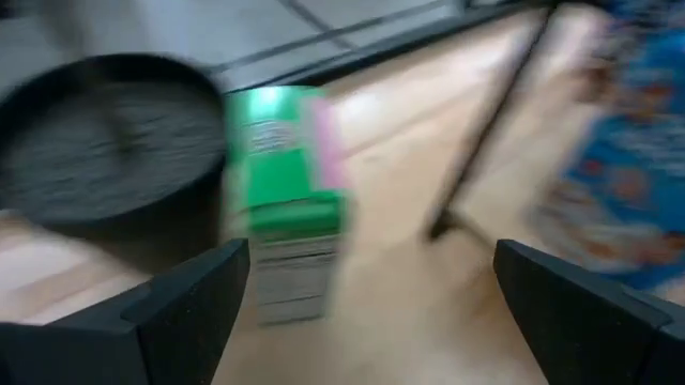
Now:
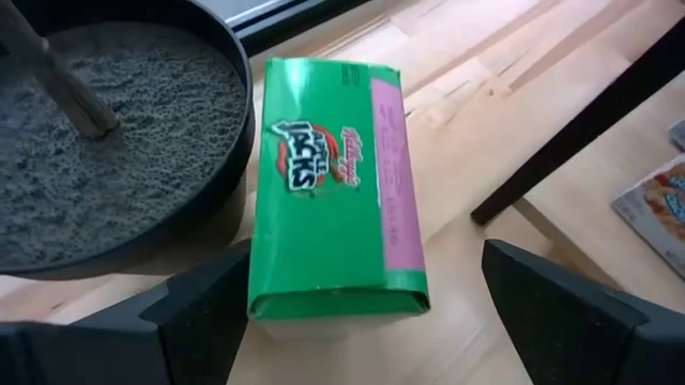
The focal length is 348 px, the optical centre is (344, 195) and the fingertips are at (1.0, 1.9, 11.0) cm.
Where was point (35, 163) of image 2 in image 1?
[71, 163]
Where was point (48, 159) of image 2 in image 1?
[82, 161]
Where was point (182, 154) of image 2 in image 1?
[182, 166]
